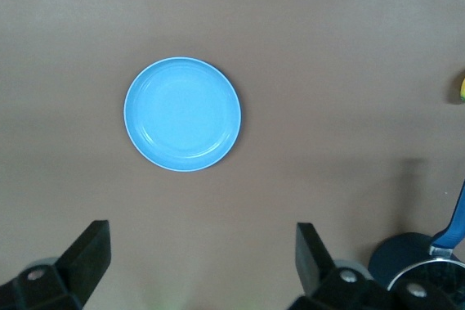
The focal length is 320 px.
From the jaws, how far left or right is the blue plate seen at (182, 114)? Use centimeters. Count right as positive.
-6.3
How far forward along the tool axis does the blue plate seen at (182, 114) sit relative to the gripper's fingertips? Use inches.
15.6
